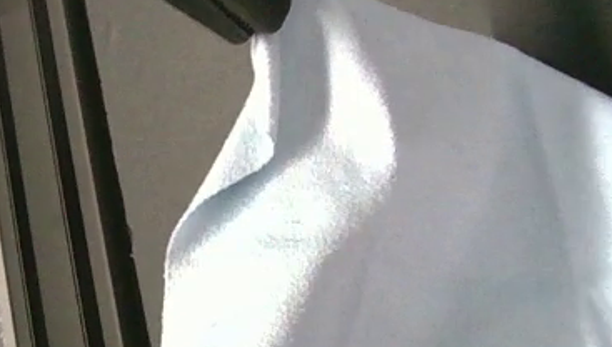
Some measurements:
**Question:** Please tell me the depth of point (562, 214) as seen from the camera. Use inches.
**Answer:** Approximately 6.4 in

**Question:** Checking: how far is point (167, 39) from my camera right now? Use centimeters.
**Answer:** Approximately 23.7 cm

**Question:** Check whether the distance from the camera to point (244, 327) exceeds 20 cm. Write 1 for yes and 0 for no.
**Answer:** 0

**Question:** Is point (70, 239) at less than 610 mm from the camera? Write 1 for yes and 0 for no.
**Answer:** 1

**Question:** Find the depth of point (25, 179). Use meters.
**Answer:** Approximately 0.270 m

